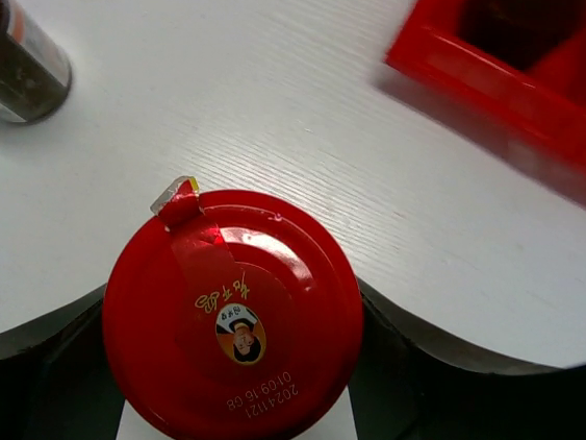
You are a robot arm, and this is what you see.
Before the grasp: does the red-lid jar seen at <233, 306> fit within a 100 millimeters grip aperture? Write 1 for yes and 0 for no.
1
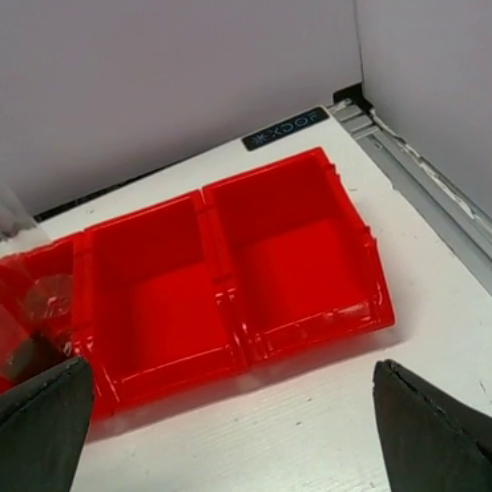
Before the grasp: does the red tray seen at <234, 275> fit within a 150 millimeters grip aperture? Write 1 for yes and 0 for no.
0
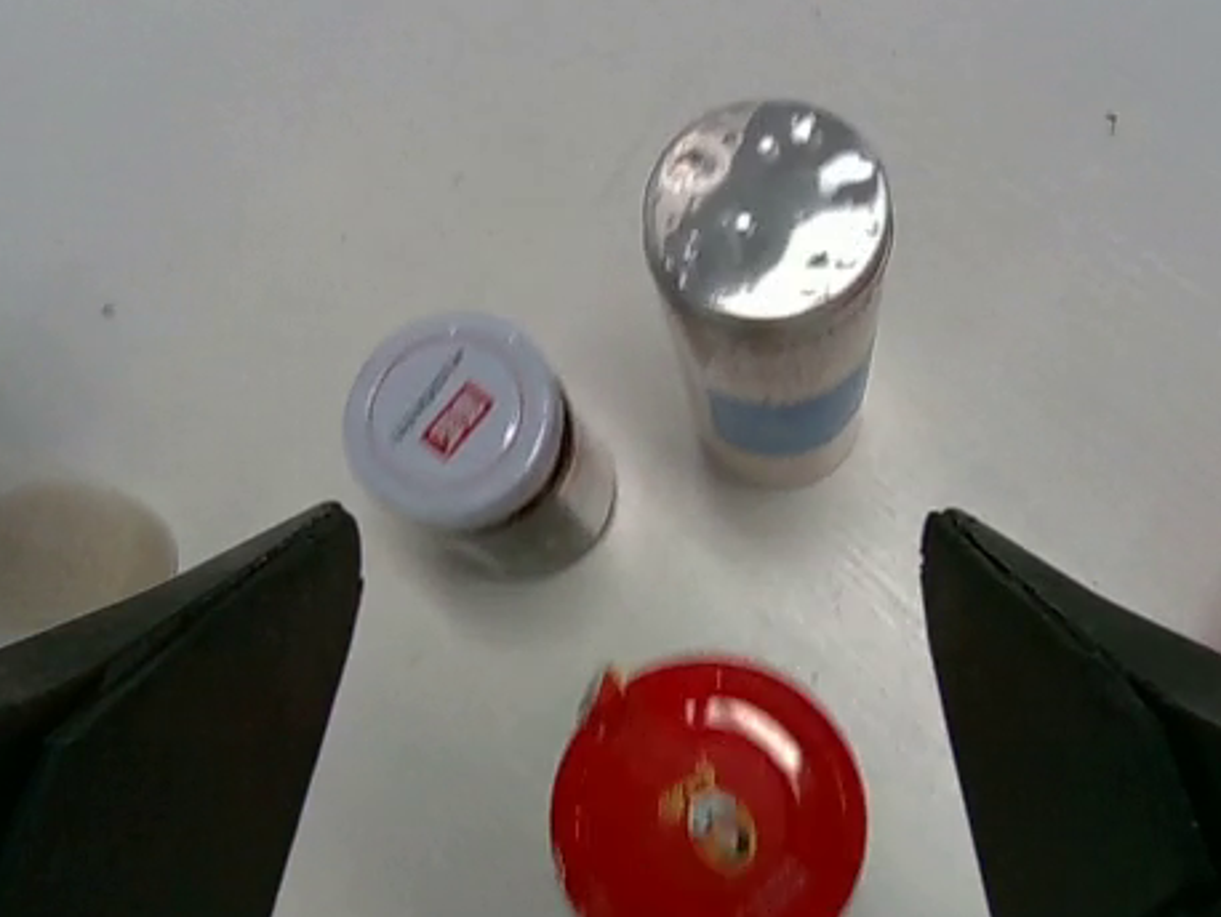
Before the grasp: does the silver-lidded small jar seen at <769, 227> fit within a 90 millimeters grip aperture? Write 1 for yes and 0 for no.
1
